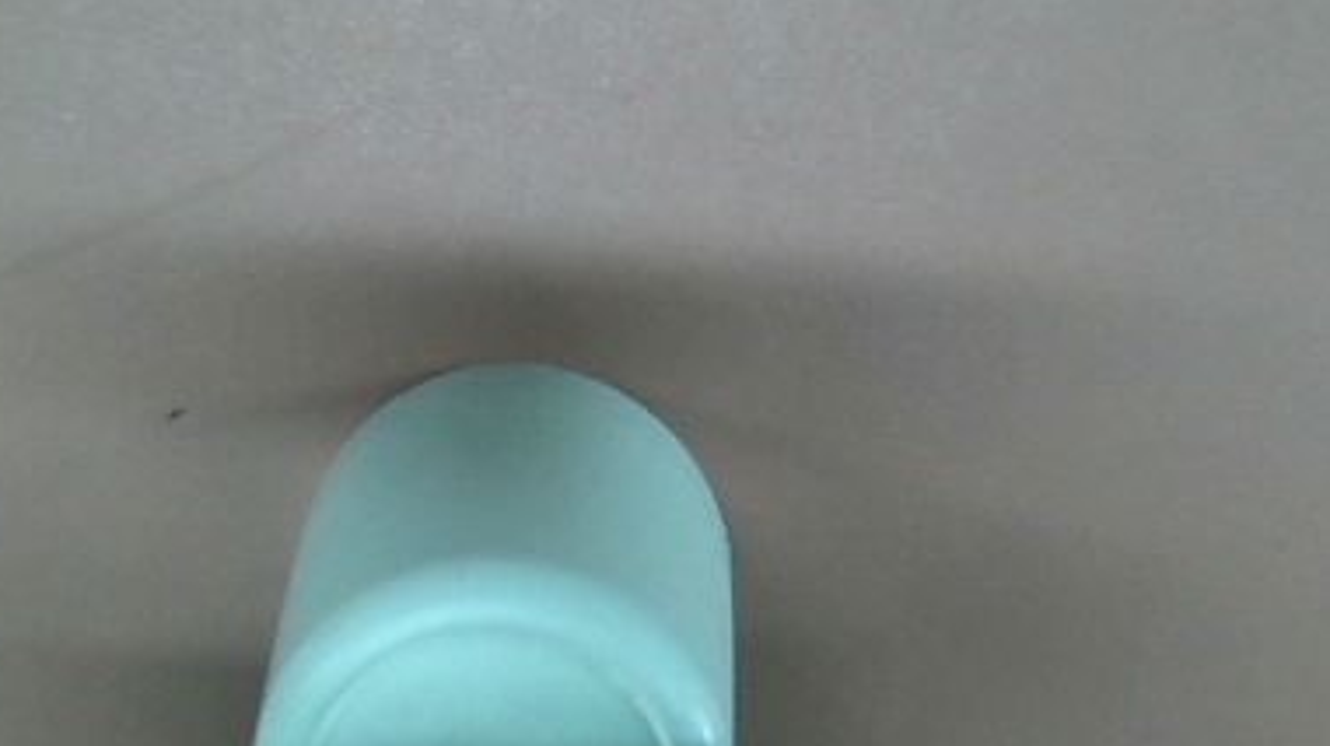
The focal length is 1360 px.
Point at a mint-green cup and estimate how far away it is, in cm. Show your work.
Pixel: (498, 712)
Endpoints: (267, 688), (729, 688)
Span in pixels = 729 - 267 = 462 px
Physical span ~ 5.3 cm
Depth = focal length * physical span / span in pixels = 1360 * 5.3 / 462 = 15.6 cm
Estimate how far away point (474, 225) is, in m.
0.224
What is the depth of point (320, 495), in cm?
21.9
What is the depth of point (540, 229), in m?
0.224
